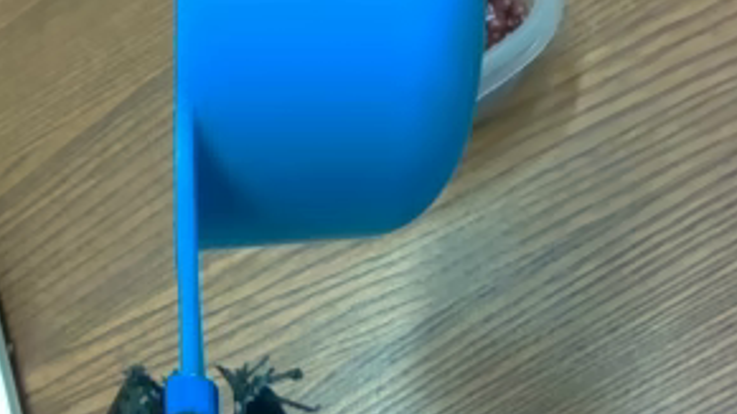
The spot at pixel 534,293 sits 38 centimetres from the camera.
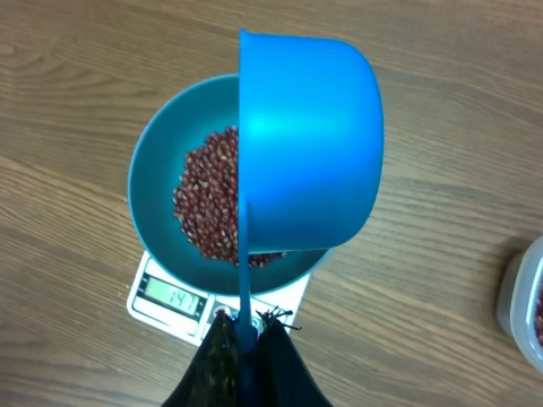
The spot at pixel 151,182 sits 30 centimetres from the camera.
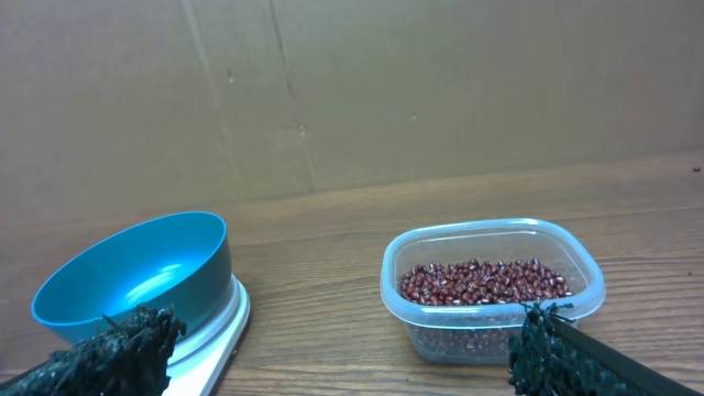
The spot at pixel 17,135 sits 69 centimetres from the camera.
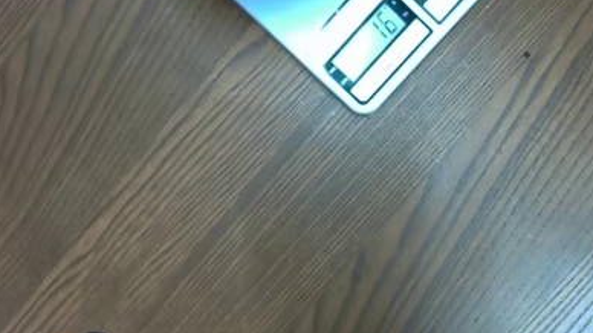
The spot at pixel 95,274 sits 38 centimetres from the camera.
